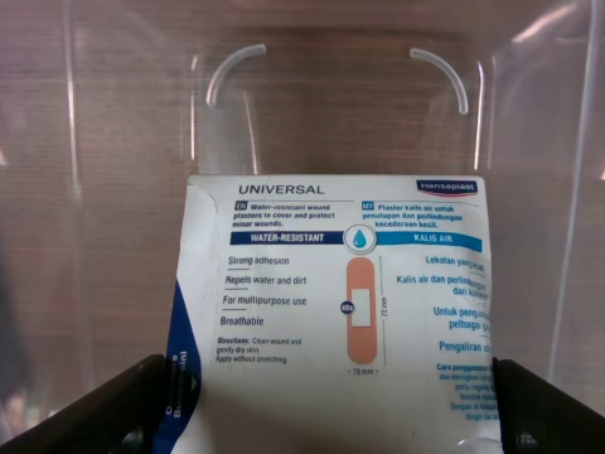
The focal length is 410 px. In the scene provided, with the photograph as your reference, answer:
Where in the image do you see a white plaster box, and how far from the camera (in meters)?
(342,290), 0.090 meters

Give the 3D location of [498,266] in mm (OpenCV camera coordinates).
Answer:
(82, 17, 164)

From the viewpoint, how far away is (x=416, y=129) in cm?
15.8

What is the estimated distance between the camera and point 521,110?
153mm

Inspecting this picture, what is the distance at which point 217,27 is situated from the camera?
0.161 m

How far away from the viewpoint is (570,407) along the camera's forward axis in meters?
0.064

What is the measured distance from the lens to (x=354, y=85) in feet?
0.519

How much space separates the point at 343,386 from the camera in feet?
0.276

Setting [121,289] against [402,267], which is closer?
[402,267]

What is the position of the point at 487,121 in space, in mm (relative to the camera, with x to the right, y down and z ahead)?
(73, -42, 155)

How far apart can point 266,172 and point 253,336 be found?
9.1cm

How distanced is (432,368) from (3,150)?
0.627 ft

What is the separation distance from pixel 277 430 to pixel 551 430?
0.051 meters

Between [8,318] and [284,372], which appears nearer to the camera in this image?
[284,372]

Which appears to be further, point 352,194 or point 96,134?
point 96,134

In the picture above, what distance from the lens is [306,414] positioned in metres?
0.083

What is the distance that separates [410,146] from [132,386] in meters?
0.126

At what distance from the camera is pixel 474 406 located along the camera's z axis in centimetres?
8.0
